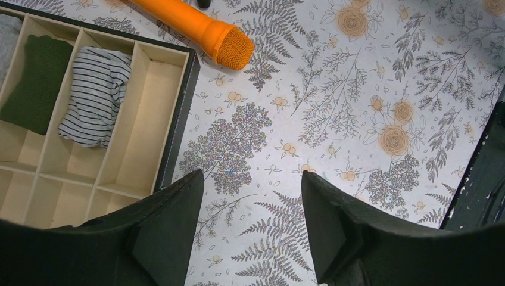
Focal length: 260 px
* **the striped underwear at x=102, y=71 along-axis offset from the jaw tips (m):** 0.144
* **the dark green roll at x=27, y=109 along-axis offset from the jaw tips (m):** 0.113
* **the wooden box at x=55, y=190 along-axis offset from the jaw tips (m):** 0.064
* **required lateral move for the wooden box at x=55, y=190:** left
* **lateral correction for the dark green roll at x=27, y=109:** left
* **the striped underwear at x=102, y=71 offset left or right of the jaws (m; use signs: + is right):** -0.153
